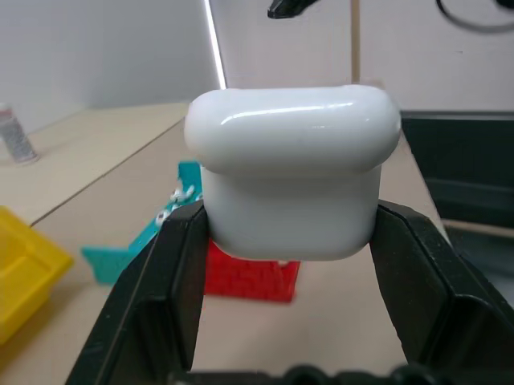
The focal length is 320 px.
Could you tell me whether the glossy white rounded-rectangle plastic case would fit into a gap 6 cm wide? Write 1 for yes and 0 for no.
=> 1
